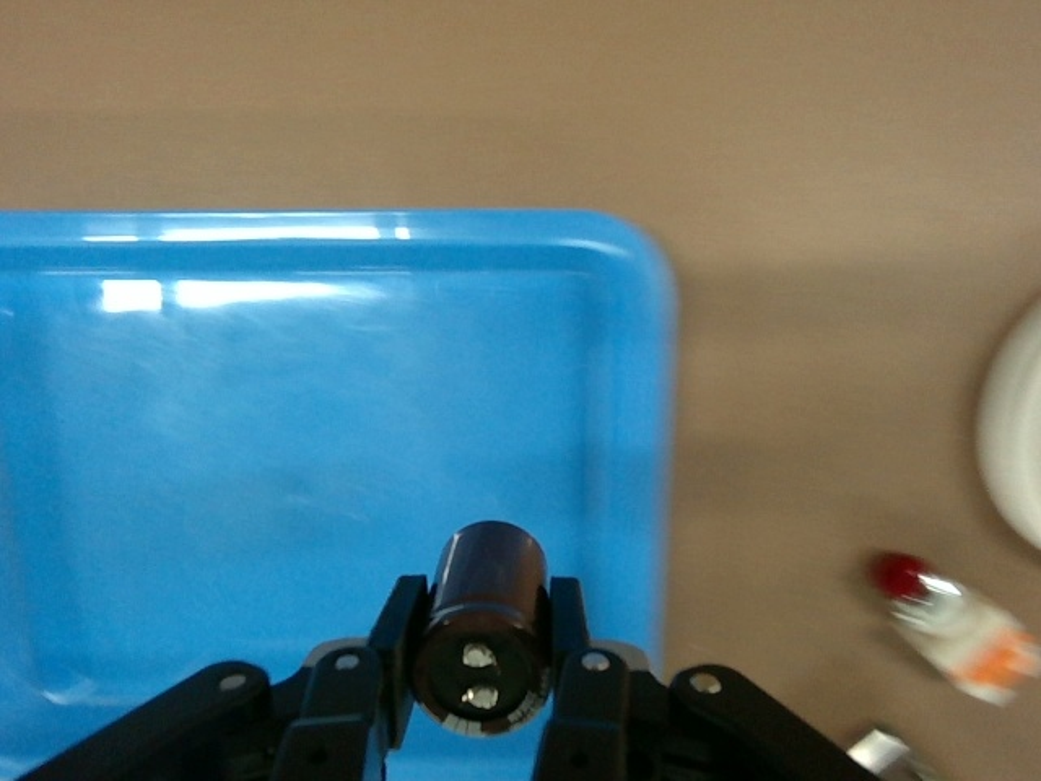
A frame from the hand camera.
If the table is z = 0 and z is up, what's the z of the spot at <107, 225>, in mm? 25
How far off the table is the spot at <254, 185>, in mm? 0
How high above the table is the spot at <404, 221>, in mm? 26
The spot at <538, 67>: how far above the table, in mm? 0
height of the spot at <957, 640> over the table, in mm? 29
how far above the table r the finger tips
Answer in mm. 138
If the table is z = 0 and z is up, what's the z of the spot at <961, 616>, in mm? 27
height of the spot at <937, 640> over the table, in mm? 26
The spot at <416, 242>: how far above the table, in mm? 24
